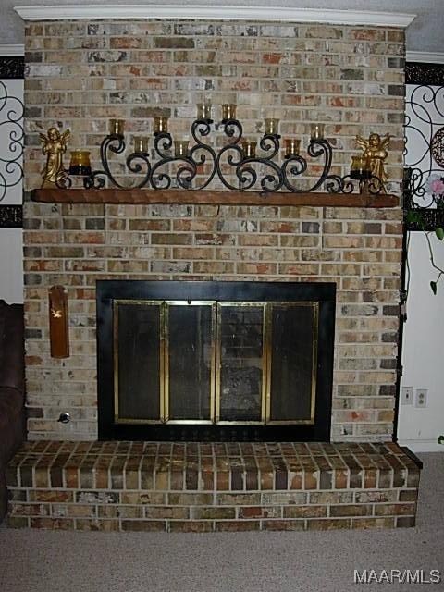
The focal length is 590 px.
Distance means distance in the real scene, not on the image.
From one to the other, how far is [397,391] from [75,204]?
6.81 feet

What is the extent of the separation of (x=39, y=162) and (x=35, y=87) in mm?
353

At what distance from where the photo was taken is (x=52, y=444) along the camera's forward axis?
2.94 metres

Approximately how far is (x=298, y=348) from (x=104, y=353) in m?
0.98

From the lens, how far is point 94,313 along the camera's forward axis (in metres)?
2.96

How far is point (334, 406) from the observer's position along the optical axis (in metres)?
3.03

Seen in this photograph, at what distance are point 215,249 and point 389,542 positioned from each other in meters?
1.57

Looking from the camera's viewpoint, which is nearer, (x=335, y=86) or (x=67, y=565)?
(x=67, y=565)

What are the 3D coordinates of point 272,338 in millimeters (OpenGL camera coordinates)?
(256, -214, -3006)

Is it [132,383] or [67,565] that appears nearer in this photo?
[67,565]

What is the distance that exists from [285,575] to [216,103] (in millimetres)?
2123

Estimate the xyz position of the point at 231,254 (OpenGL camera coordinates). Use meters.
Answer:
(0.05, 0.20, -2.93)

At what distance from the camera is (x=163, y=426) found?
3.03 meters

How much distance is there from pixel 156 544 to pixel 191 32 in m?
2.36

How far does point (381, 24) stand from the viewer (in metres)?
2.83

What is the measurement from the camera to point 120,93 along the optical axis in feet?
9.32

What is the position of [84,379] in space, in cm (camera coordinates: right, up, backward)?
(-69, -42, -299)

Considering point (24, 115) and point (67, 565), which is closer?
point (67, 565)

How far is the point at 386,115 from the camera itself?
114 inches

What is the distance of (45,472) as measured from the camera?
2666mm

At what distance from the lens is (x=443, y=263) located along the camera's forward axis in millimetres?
3529
